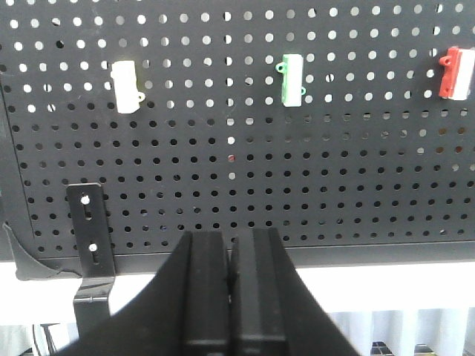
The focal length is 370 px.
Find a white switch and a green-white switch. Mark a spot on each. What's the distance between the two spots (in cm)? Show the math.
White switch: at (127, 87), depth ≈ 27.7 cm
Green-white switch: at (292, 81), depth ≈ 27.8 cm
Gap in the image plane ≈ 12.5 cm
Depth gap = 27.8 - 27.7 = 0.1 cm
Straight-line distance = sqrt(gap in the image plane^2 + depth gap^2) = sqrt(12.5^2 + 0.1^2) = 12.5 cm
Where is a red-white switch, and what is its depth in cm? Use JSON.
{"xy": [454, 73], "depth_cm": 28.0}
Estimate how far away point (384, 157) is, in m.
0.318
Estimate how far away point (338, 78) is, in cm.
29.8
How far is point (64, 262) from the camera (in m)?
0.345
